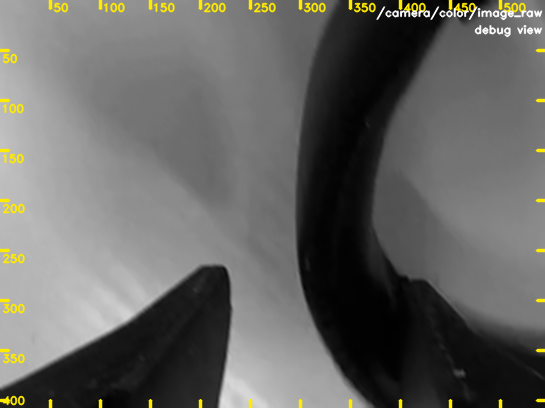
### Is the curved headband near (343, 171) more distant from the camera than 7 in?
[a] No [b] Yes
a

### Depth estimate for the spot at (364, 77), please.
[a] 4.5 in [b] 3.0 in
a

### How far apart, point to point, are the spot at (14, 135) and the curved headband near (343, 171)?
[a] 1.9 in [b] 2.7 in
b

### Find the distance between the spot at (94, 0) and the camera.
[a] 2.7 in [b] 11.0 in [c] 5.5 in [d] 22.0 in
c

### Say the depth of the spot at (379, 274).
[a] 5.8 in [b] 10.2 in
a

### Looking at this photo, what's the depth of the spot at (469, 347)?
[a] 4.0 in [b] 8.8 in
a

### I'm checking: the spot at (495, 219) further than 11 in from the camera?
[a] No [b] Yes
a

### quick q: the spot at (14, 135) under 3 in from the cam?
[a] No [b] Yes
a

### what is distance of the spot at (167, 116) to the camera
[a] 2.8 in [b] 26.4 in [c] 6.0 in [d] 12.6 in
c

